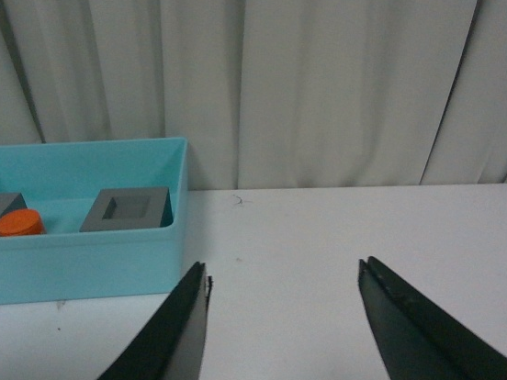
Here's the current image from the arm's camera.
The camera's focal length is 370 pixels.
### sideways move needed to align with the box located at x=65, y=263? Use inches. Leave out the unit. Count left as positive.
8

### How far ahead of the fingertips is the box located at x=65, y=263, measured along the gripper's pointing direction? Use inches. Leave out the unit.
8

